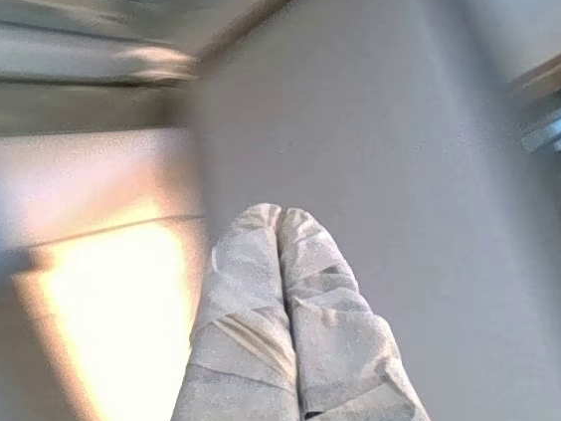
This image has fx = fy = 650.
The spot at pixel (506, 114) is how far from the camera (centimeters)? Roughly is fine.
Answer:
About 66 cm.
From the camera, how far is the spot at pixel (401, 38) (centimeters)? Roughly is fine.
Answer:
Estimated at 68 cm.
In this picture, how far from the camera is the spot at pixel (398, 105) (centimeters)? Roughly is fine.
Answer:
70 cm, roughly.
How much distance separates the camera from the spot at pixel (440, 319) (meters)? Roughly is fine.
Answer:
It's 0.72 m away.
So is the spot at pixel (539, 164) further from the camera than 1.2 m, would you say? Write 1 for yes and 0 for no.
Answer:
0
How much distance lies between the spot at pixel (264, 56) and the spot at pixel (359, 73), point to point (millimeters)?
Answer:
The distance is about 113 mm.
